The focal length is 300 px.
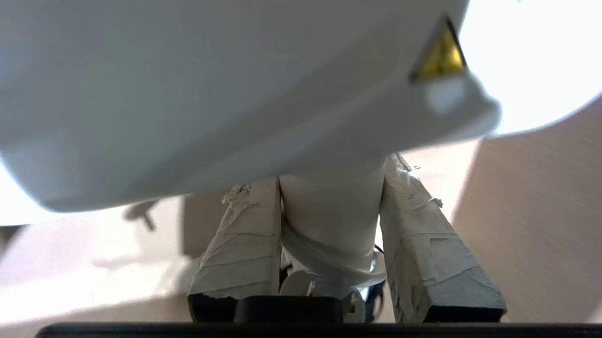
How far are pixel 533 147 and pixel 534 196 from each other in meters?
0.030

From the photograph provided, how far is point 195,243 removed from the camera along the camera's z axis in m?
0.223

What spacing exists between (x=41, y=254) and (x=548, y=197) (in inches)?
12.45

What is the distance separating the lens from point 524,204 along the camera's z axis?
189 millimetres

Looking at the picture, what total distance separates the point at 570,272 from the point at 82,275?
307 millimetres

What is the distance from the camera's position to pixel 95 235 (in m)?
0.200

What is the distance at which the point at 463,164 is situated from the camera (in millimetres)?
226

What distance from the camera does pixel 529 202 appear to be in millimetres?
185

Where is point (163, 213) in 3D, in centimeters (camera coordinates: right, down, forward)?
(-9.4, 3.0, 20.6)

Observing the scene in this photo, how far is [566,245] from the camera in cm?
16.8

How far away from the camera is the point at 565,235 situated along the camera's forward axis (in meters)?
0.167

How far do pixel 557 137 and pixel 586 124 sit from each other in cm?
1.5

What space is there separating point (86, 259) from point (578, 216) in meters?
0.301

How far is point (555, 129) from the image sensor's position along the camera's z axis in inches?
6.53

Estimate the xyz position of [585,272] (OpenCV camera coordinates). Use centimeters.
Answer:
(15.1, 5.5, 16.0)

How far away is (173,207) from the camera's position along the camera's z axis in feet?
0.678

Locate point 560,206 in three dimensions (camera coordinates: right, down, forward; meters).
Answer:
(0.145, 0.020, 0.168)

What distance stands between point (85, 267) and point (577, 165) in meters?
0.308
